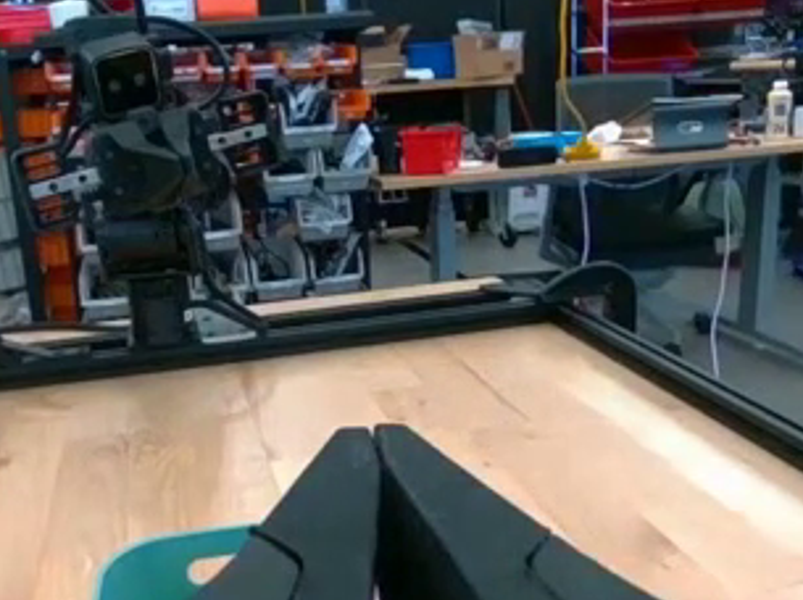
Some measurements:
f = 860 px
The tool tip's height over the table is 21.2 cm.
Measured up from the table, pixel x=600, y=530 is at 0.0 cm.
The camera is 26.3 cm above the table.
